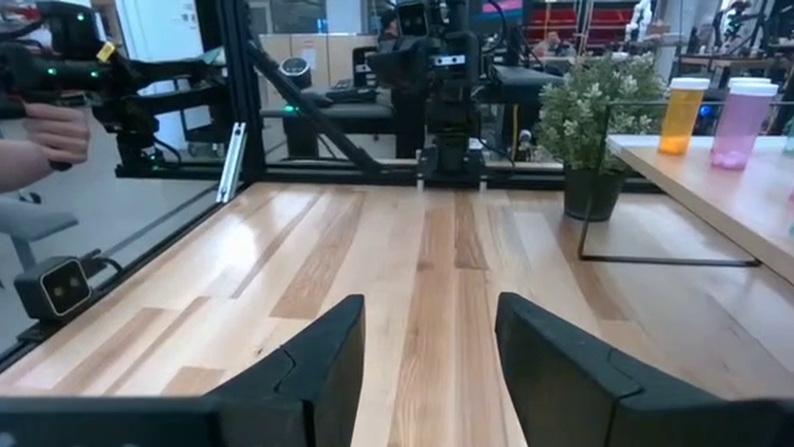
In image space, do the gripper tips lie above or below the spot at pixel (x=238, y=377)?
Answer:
above
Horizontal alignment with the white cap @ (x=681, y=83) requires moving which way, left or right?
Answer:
right
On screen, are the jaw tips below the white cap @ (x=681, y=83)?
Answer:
yes
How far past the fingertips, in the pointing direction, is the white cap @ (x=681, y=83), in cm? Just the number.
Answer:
28
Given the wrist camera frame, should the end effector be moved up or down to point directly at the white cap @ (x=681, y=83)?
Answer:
up
